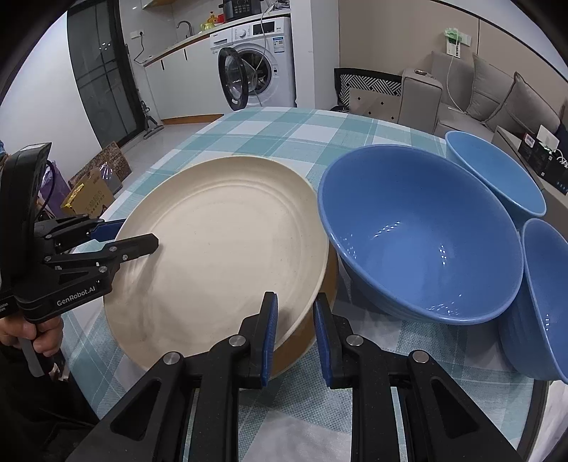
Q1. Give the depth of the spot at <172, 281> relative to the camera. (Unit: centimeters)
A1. 16.1 centimeters

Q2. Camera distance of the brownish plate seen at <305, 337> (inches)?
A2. 4.7 inches

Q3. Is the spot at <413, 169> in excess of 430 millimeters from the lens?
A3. nope

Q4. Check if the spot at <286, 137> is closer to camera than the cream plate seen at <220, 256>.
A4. nope

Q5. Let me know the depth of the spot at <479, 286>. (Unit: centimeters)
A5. 11.9 centimeters

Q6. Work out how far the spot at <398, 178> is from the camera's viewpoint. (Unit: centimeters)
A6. 18.7 centimeters

